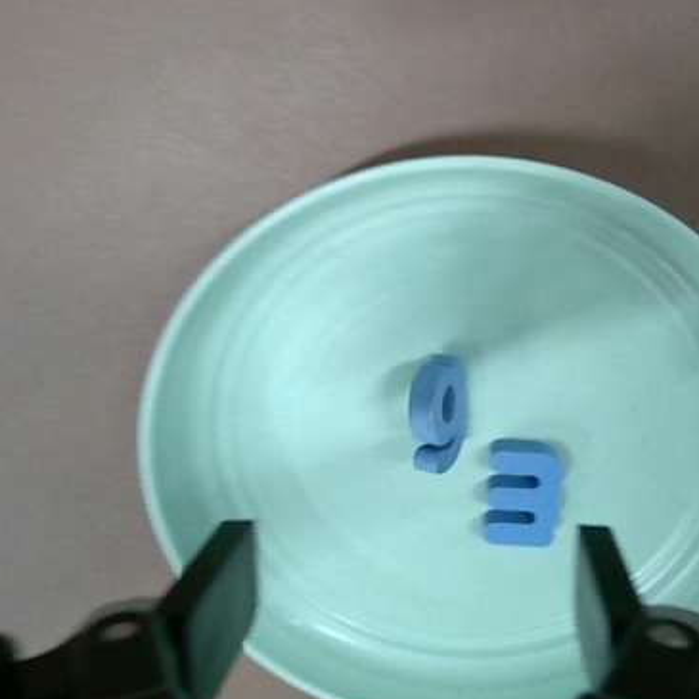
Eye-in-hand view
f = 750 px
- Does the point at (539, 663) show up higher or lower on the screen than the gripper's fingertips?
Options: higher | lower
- lower
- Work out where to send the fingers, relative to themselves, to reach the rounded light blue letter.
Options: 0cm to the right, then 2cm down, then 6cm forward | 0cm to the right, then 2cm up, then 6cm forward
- 0cm to the right, then 2cm up, then 6cm forward
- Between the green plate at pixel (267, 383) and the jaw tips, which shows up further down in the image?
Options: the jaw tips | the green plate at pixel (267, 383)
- the jaw tips
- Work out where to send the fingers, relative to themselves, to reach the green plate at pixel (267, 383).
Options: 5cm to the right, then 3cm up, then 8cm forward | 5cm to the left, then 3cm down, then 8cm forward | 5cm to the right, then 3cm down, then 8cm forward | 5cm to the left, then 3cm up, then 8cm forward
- 5cm to the left, then 3cm up, then 8cm forward
